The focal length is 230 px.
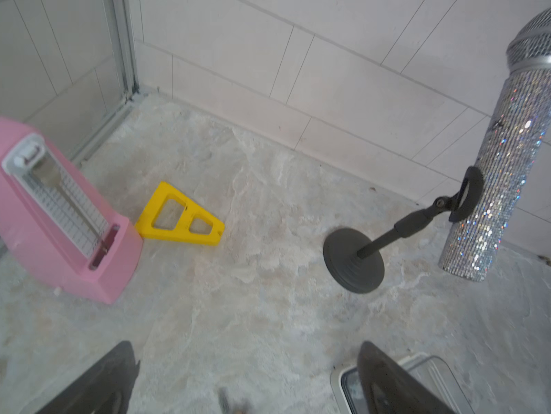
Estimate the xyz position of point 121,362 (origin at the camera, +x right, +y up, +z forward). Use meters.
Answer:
(-0.056, -0.053, 0.075)

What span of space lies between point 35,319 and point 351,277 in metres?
0.431

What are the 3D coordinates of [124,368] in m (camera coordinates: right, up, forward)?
(-0.056, -0.056, 0.077)

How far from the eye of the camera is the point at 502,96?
25.6cm

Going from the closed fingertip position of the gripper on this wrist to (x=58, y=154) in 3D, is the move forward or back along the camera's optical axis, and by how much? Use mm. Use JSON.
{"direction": "forward", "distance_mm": 70}

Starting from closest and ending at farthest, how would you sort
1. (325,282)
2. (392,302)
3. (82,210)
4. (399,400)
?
1. (399,400)
2. (82,210)
3. (325,282)
4. (392,302)

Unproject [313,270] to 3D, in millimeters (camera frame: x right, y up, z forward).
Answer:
(61, -100, 392)

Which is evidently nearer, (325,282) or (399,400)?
(399,400)

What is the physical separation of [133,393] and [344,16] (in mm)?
553

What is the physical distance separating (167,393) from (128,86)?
0.489 meters

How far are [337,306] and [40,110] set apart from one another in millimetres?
503

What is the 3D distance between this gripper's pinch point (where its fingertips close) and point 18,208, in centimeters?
19.3

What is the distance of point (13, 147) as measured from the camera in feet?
0.439

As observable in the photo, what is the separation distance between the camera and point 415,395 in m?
0.068

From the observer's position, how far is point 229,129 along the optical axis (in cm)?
49.6

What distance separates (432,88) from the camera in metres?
0.434

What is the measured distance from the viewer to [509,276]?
0.560 metres

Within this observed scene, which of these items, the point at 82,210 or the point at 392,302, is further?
the point at 392,302

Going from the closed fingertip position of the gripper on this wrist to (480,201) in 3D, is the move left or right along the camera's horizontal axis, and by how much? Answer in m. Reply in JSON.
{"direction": "right", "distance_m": 0.209}

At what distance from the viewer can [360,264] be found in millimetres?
412

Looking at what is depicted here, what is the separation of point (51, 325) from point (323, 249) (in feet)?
1.290

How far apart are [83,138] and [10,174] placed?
0.284 m

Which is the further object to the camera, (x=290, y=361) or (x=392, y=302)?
(x=392, y=302)

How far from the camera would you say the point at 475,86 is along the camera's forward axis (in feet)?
1.389

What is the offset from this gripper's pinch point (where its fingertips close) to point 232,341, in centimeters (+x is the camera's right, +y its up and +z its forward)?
(-4.5, -11.1, 20.0)

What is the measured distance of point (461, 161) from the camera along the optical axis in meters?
0.520

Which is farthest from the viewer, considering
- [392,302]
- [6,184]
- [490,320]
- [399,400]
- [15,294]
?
[490,320]
